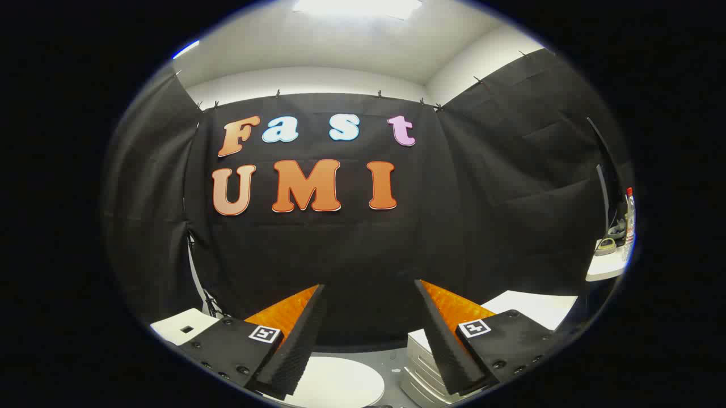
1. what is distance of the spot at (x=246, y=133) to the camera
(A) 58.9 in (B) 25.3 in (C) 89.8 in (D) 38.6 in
D
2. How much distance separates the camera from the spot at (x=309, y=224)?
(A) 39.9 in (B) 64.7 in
A
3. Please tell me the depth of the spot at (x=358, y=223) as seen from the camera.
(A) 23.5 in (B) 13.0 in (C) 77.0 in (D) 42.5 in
D
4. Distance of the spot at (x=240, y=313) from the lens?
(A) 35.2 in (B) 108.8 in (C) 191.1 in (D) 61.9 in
A
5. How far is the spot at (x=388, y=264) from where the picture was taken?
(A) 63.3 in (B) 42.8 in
B
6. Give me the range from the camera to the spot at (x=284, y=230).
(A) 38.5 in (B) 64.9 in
A
